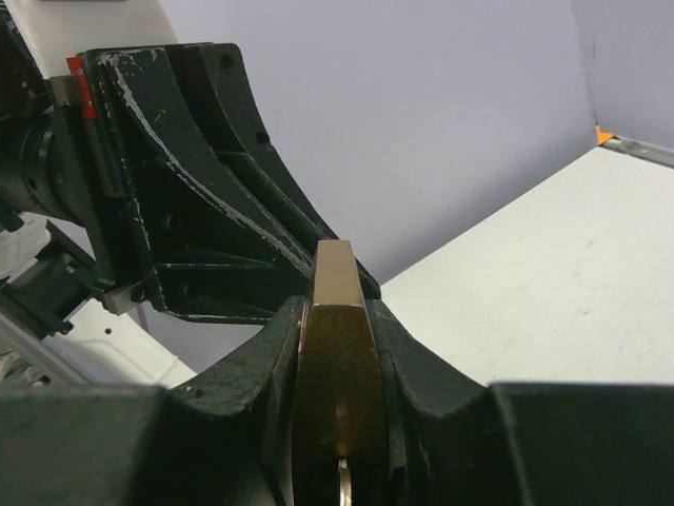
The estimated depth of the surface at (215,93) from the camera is 16.9 cm.
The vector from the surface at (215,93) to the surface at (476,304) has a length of 58.7 cm.
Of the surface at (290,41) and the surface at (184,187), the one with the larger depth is the surface at (290,41).
